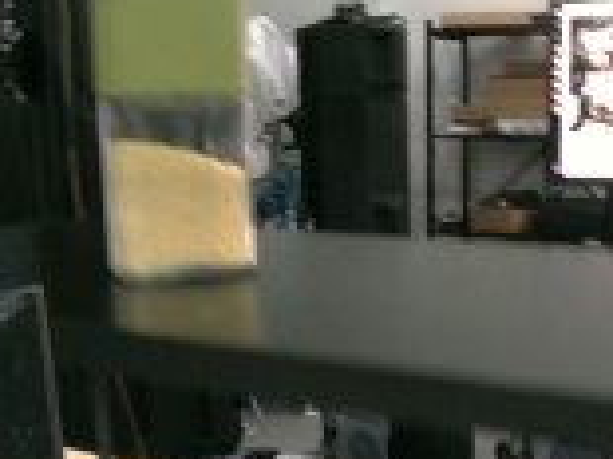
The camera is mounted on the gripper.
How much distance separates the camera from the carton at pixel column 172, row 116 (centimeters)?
35cm

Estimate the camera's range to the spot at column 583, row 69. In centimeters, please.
163cm

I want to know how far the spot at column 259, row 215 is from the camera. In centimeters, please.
253cm

